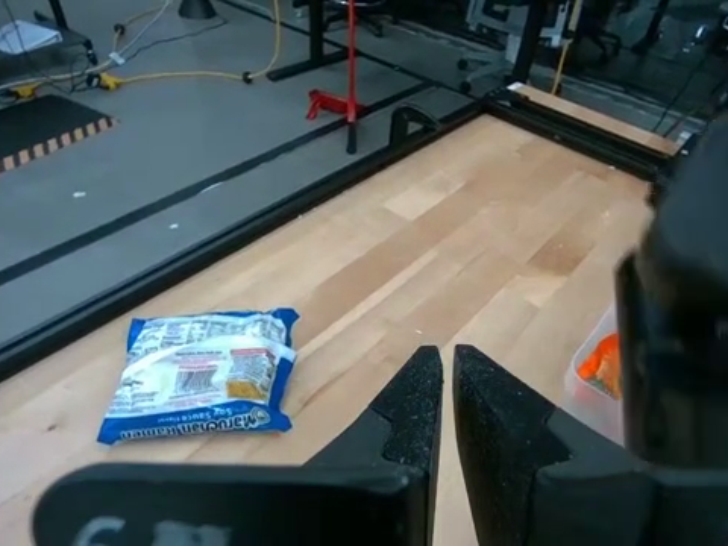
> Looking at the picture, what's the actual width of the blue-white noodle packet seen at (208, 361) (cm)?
12.4
